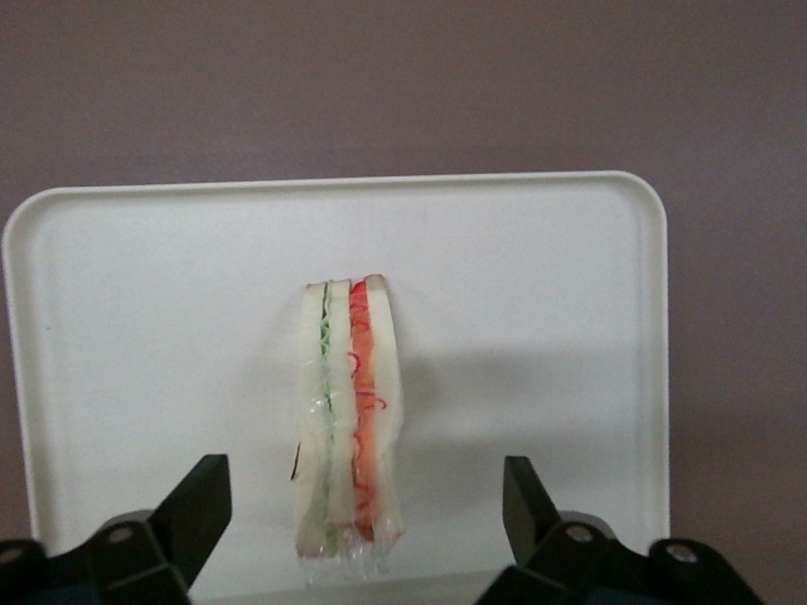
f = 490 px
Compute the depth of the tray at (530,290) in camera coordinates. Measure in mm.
300 millimeters
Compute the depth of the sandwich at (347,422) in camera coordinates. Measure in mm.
223 millimeters
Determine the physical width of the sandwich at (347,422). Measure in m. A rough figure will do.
0.05 meters
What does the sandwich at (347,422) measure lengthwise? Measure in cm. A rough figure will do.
14 centimeters
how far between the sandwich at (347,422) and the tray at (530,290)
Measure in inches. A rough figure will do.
6 inches
